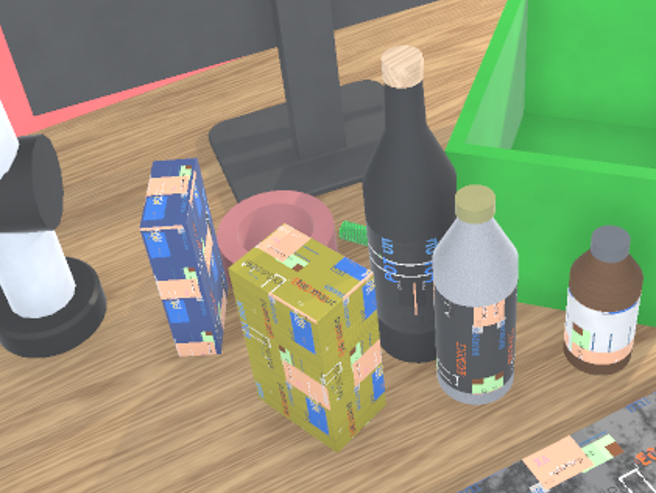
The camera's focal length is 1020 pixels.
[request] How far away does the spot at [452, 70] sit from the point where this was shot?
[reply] ~1243 millimeters
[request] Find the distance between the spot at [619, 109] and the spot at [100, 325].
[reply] ~599 millimeters
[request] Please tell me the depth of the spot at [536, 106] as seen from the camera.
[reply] ~1152 millimeters
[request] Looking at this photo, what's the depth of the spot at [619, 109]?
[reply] ~1119 millimeters
